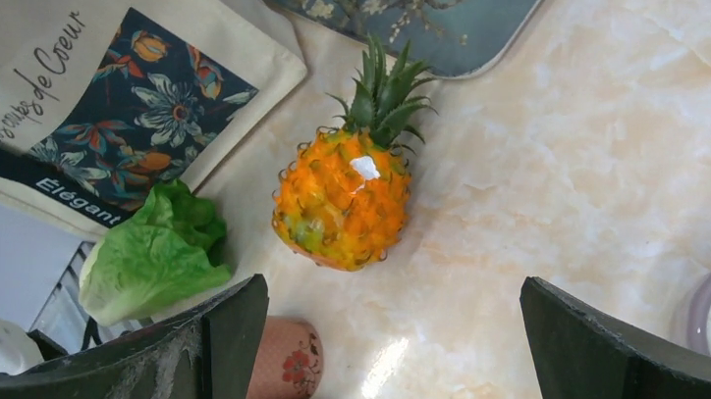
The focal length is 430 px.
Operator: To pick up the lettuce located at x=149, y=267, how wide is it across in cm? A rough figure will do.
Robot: About 10 centimetres
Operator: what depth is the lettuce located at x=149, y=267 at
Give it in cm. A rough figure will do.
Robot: About 40 centimetres
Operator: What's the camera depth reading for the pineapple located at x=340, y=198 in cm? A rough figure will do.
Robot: About 29 centimetres
